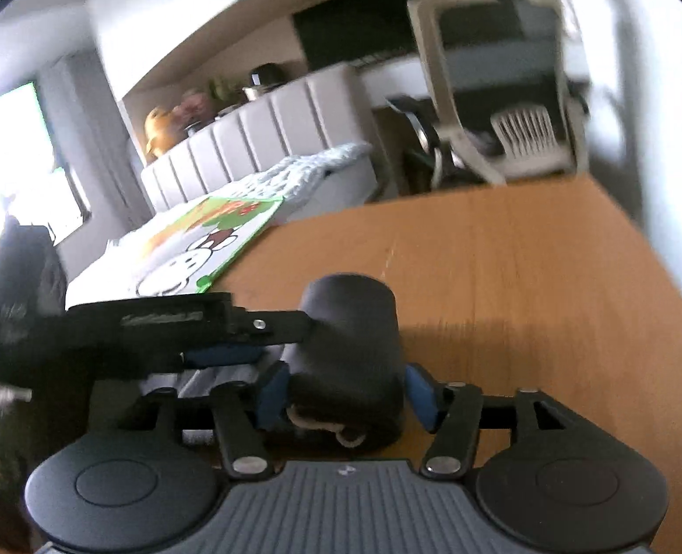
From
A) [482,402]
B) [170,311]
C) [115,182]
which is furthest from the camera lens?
[115,182]

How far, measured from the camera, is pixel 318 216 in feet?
1.75

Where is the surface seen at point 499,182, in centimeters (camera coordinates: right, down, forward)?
(38.5, -23.4, 71.5)

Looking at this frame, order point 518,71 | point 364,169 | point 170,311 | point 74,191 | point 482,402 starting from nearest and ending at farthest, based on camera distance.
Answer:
point 482,402 < point 170,311 < point 518,71 < point 364,169 < point 74,191

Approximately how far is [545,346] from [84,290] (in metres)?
1.27

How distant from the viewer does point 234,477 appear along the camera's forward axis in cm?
5.2

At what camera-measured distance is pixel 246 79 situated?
1.74 meters

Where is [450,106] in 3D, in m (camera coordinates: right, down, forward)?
(0.265, -0.422, 0.699)

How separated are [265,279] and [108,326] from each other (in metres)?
0.30

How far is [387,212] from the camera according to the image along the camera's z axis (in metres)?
0.45

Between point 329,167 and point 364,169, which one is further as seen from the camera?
point 364,169

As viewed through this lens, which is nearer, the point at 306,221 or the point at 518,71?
the point at 306,221

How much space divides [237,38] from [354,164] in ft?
4.55

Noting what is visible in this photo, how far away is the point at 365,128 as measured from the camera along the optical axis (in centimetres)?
121.9

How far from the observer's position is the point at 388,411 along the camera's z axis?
0.12m

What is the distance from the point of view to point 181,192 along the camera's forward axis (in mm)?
1699

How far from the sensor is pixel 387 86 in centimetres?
114.6

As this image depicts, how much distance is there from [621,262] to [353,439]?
25.9 cm

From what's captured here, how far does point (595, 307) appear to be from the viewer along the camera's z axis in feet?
0.60

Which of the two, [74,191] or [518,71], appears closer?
[518,71]

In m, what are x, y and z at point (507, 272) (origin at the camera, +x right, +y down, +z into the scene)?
(0.142, -0.005, 0.255)

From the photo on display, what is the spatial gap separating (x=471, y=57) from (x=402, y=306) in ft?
2.36

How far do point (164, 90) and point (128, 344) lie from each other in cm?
248.6
